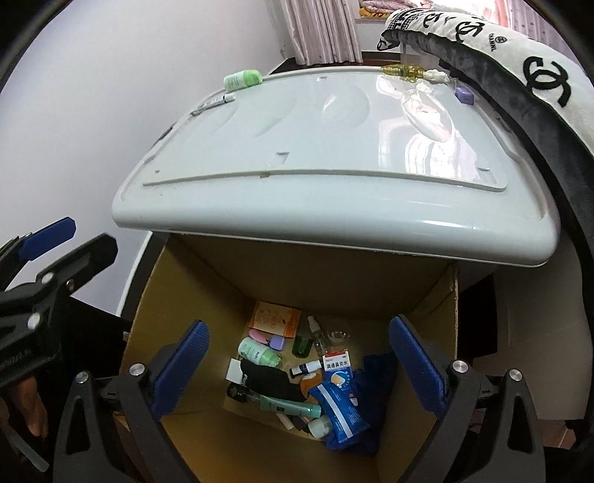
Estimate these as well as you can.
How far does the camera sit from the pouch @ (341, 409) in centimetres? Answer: Approx. 33.0 centimeters.
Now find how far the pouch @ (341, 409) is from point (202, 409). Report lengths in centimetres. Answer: Approx. 27.7 centimeters.
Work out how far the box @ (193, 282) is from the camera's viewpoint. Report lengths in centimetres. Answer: Approx. 34.3 centimeters.
